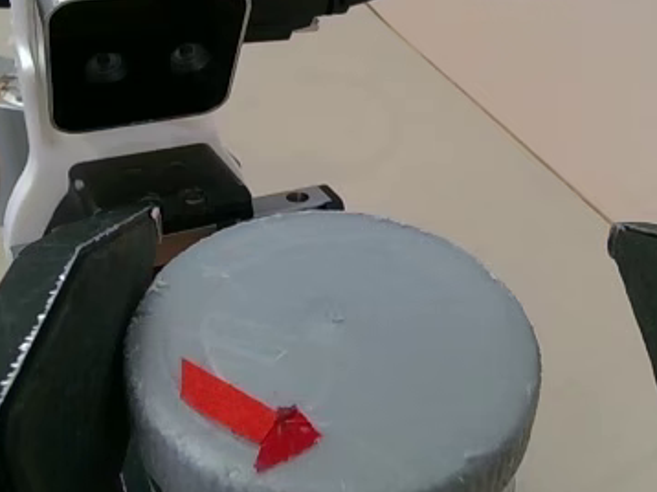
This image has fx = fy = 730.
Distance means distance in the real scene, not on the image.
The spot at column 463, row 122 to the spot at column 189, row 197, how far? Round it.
Around 0.40 meters.
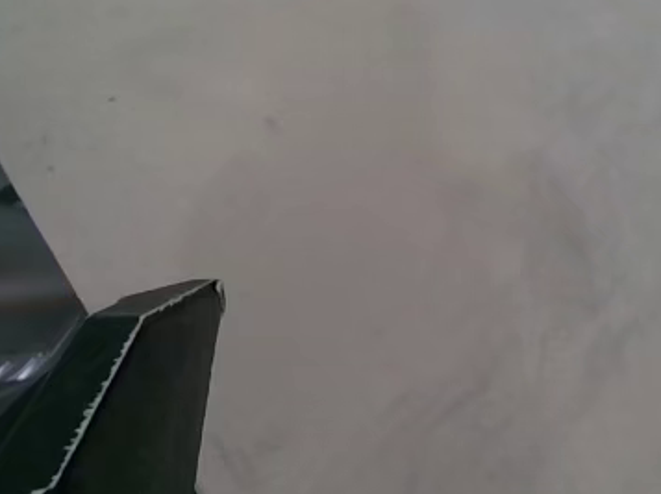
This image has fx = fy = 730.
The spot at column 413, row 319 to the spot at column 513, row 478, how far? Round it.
Around 0.05 meters.
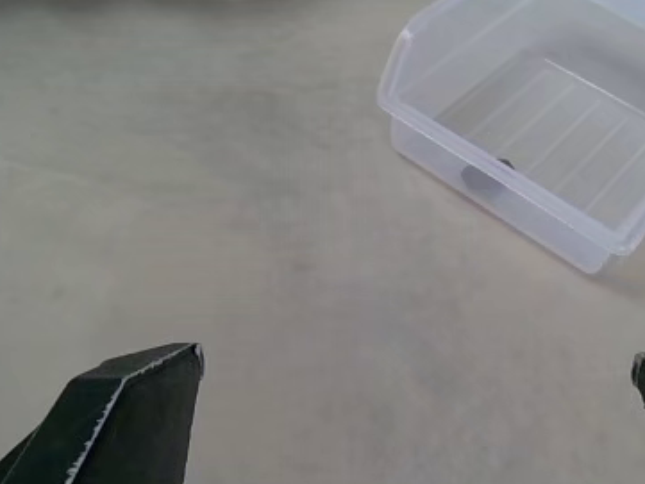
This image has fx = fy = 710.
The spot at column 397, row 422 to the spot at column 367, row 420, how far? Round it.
Around 0.01 meters.
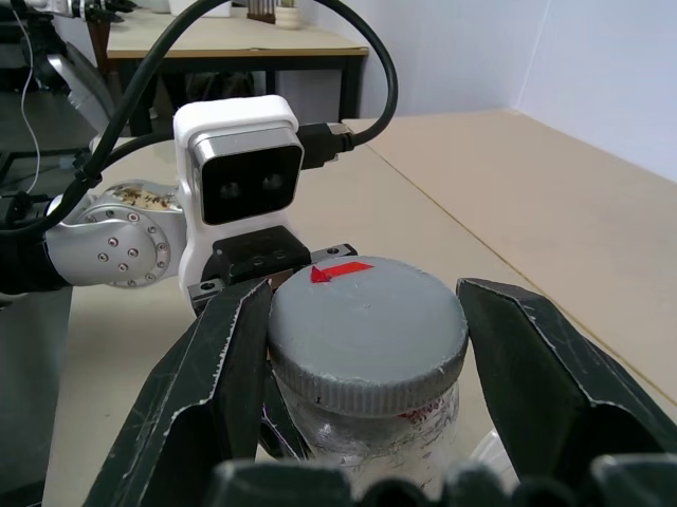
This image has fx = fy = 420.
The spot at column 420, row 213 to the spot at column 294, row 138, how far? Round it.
Around 0.38 meters.
